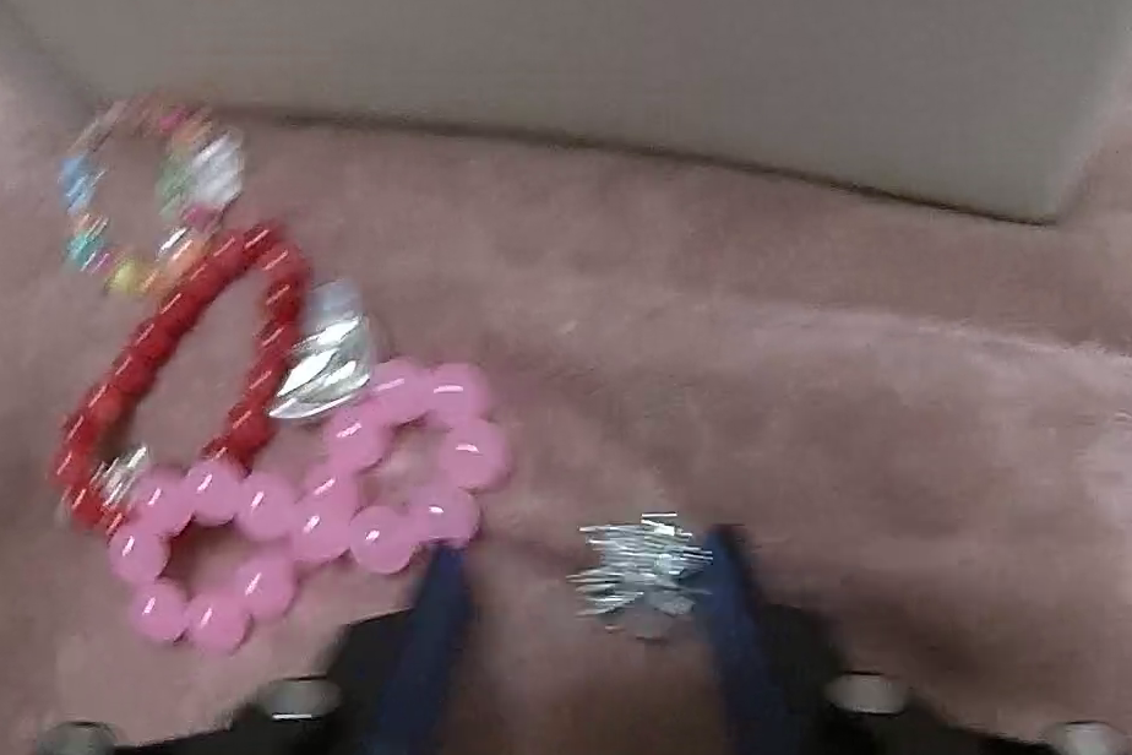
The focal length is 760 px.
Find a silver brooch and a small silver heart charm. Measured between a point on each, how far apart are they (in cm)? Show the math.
Silver brooch: pixel (636, 587), depth: about 10.8 cm
Small silver heart charm: pixel (337, 356), depth: about 13.8 cm
Gap in the image plane: about 6.4 cm
Depth gap = 13.8 - 10.8 = 3.0 cm
Total distance = sqrt(gap in the image plane^2 + depth gap^2) = sqrt(6.4^2 + 3.0^2) = 7.1 cm
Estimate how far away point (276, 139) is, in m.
0.175
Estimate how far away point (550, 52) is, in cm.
12.9
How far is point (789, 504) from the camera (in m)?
0.108
